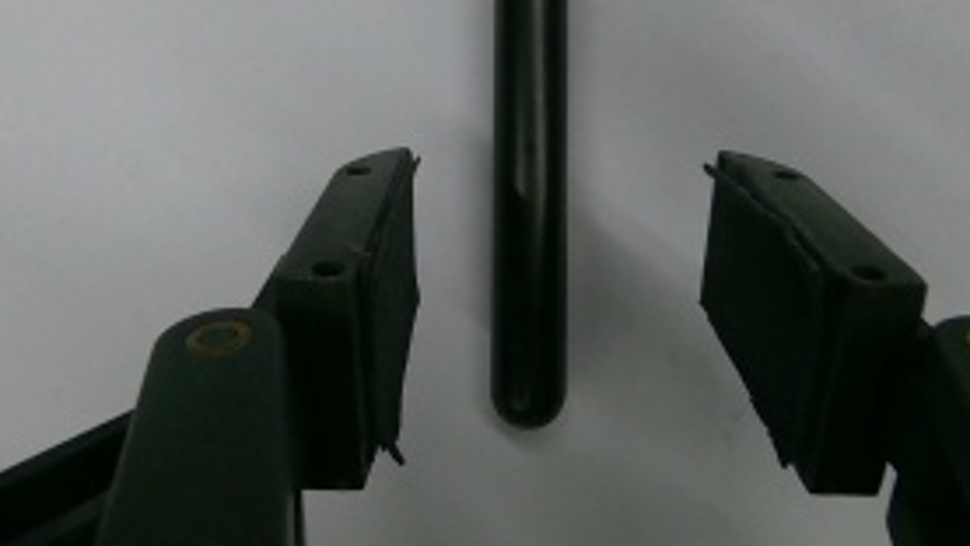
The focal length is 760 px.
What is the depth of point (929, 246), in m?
0.13
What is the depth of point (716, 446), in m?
0.12
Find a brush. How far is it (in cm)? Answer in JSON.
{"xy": [530, 166], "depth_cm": 11.7}
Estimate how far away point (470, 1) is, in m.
0.13
